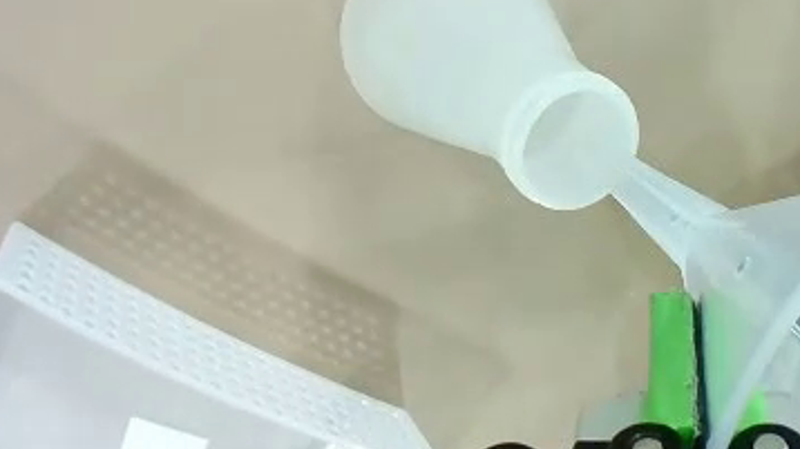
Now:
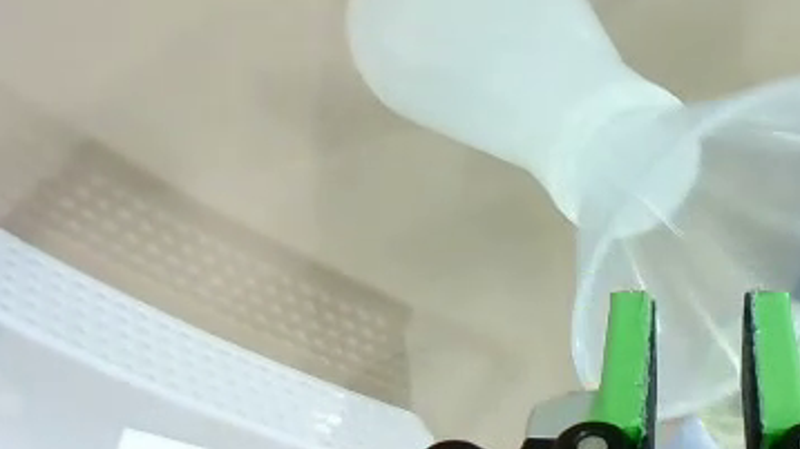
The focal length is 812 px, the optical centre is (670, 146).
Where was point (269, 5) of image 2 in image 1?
[268, 23]
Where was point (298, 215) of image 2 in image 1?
[295, 217]
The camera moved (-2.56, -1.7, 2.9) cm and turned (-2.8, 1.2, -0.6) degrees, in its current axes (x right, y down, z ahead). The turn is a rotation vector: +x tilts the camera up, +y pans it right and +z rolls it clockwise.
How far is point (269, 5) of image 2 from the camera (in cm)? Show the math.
In image 1: (268, 23)
Lens distortion: too large to triangulate
Estimated depth ~ 31.2 cm
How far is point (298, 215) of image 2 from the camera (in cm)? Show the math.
In image 1: (295, 217)
Lens distortion: too large to triangulate
Estimated depth ~ 35.7 cm
